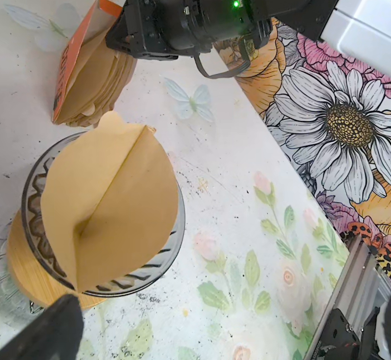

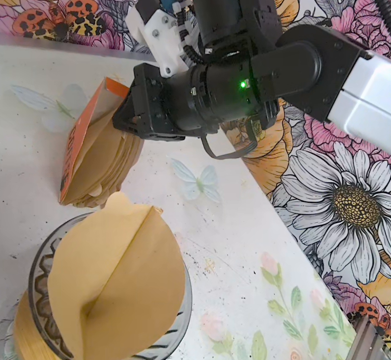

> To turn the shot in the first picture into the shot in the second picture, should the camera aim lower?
No
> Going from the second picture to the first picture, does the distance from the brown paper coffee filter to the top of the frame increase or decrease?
Decrease
